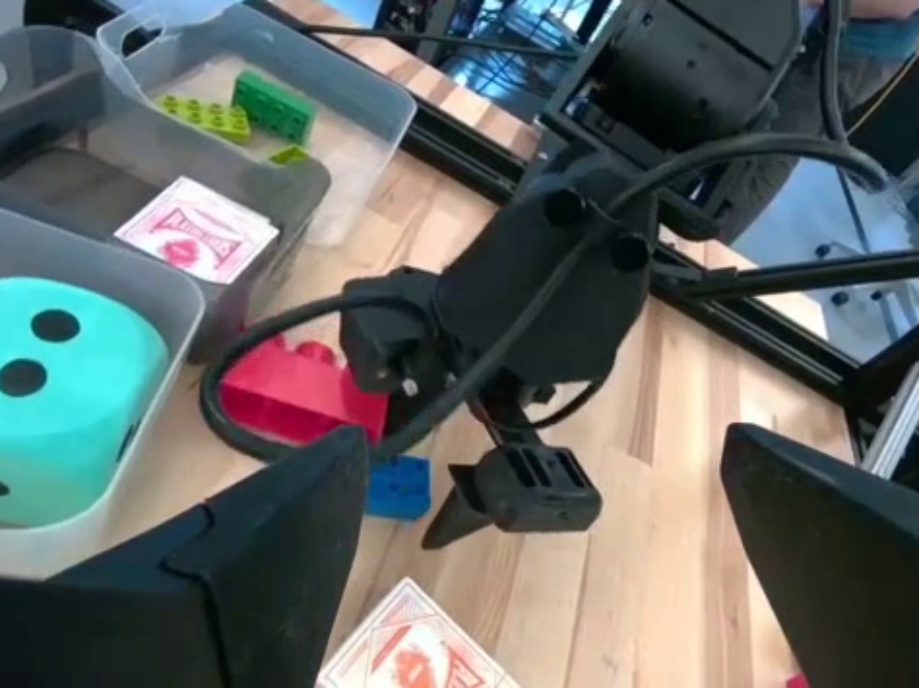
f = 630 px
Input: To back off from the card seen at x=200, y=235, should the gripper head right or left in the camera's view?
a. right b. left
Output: a
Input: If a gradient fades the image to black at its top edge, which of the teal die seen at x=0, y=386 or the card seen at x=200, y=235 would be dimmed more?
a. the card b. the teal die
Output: a
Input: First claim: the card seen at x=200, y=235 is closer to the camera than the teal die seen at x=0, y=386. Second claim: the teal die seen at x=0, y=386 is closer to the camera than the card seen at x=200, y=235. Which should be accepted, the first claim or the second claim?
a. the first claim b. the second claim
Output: b
